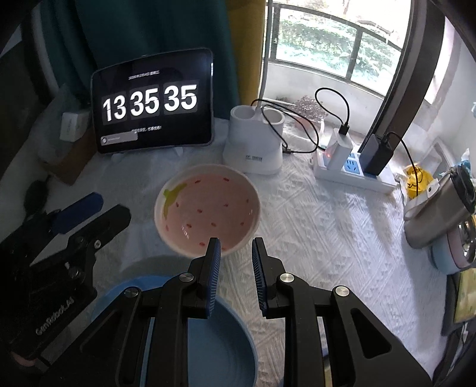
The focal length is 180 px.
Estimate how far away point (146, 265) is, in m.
0.206
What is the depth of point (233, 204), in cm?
24.2
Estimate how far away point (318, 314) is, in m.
0.063
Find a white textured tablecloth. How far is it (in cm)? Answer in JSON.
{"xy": [312, 238], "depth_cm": 23.5}
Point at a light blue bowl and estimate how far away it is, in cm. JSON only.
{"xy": [220, 348], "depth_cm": 14.6}
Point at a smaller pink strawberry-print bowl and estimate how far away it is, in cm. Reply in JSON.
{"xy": [208, 208], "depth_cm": 24.9}
